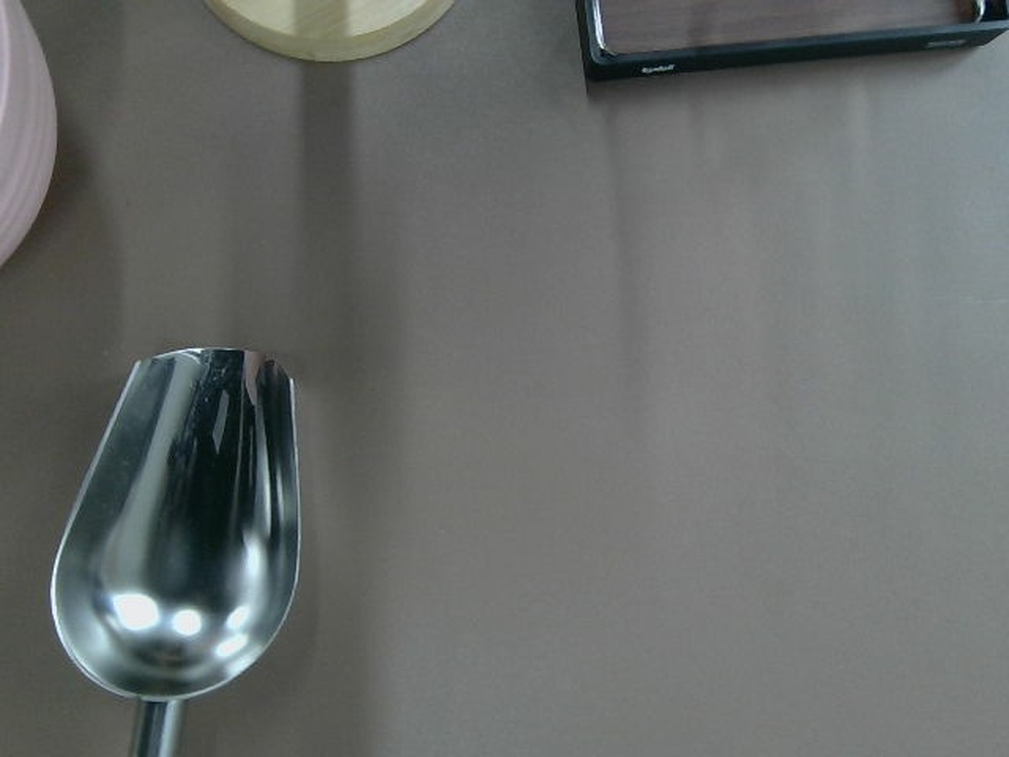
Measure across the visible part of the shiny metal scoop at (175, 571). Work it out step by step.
Actual size: about 14.7 cm
Opposite edges: (131, 695), (255, 353)
Size in the image = sqrt((255 - 131)^2 + (695 - 353)^2) = 364 px
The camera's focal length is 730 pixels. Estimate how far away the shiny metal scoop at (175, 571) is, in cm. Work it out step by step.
Depth = focal length * actual size / size in the image = 730 * 14.7 / 364 = 29.5 cm
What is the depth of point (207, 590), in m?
0.290
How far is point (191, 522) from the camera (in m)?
0.293
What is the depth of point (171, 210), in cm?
34.7
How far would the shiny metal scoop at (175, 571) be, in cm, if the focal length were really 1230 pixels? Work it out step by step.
Depth = focal length * actual size / size in the image = 1230 * 14.7 / 364 = 49.7 cm
